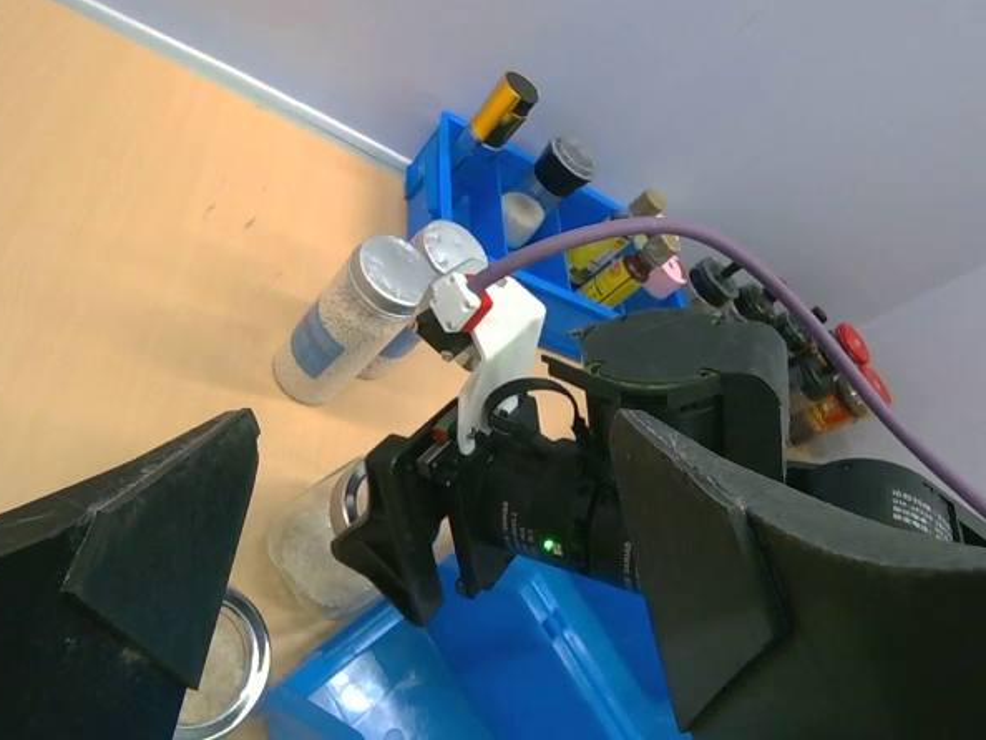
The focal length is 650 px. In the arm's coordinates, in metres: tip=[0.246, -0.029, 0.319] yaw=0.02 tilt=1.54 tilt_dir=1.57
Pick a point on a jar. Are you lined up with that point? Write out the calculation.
Jar: at (361, 312)
Going straight down, the gripper lands at: (141, 662)
Offset right in the image ≈ 0.059 m
Offset up in the image ≈ 0.196 m
Image right, in the arm's axes = (cos(yaw), sin(yaw)) = (cos(0.02), sin(0.02)) = (1.000, 0.020)
Image up, in the arm's axes = (-sin(yaw), cos(yaw)) = (-0.020, 1.000)
Move = offset right · image right + offset up · image up = 0.059 · (1.000, 0.020) + 0.196 · (-0.020, 1.000) = (0.055, 0.197) m
Target = tip + move = (0.246, -0.029) + (0.055, 0.197) = (0.301, 0.168) m
Distance to move = √(0.055² + 0.197²) = 0.205 m
Lined up (within 0.02 m)? 0.205 ≥ 0.02, so no
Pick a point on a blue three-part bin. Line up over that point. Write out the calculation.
Blue three-part bin: at (548, 656)
Going straight down, the gripper lands at: (141, 662)
Offset right in the image ≈ 0.210 m
Offset up in the image ≈ 0.008 m
Image right, in the arm's axes = (cos(yaw), sin(yaw)) = (cos(0.02), sin(0.02)) = (1.000, 0.020)
Image up, in the arm's axes = (-sin(yaw), cos(yaw)) = (-0.020, 1.000)
Move = offset right · image right + offset up · image up = 0.210 · (1.000, 0.020) + 0.008 · (-0.020, 1.000) = (0.210, 0.012) m
Target = tip + move = (0.246, -0.029) + (0.210, 0.012) = (0.456, -0.017) m
Distance to move = √(0.210² + 0.012²) = 0.210 m
Lined up to begin with (within 0.02 m)? 0.210 ≥ 0.02, so no
